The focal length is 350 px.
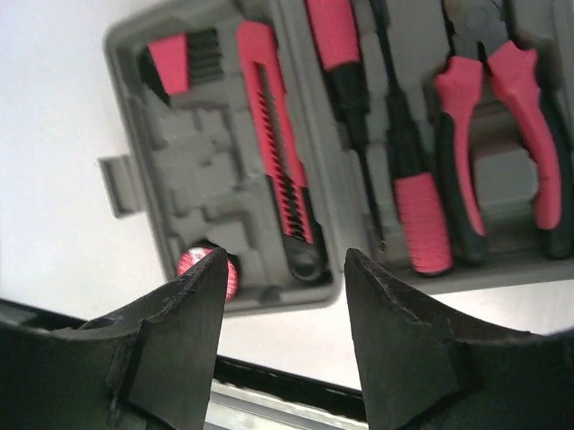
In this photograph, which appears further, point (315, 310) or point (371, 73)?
point (315, 310)

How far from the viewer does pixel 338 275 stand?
0.677ft

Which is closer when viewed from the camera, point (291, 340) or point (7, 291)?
point (291, 340)

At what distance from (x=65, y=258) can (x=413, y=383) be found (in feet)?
1.034

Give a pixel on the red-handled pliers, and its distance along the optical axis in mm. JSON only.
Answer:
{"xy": [531, 118], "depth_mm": 166}

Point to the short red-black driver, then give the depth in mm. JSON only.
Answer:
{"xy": [417, 206], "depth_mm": 186}

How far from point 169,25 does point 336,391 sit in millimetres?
269

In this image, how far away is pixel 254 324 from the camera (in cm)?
25.4

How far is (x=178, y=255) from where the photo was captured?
24.6 cm

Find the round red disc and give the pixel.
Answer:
(232, 279)

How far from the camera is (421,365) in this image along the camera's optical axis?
6.4 cm

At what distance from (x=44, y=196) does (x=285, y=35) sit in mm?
244

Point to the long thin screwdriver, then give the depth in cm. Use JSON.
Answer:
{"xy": [345, 81], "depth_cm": 19.1}

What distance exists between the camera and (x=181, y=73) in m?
0.229

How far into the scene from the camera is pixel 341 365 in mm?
239

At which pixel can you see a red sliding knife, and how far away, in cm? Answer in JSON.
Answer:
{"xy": [273, 152], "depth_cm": 21.3}

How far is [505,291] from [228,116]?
0.650ft

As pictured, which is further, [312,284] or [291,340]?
[291,340]

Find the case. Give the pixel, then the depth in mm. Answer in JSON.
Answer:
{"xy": [207, 171], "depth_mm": 227}

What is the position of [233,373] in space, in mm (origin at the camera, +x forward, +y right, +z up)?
(267, -43, -121)

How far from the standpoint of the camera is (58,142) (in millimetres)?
281

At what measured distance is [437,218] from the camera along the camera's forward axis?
0.184m

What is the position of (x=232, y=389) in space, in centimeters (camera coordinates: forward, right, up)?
(26.8, -4.4, -13.4)
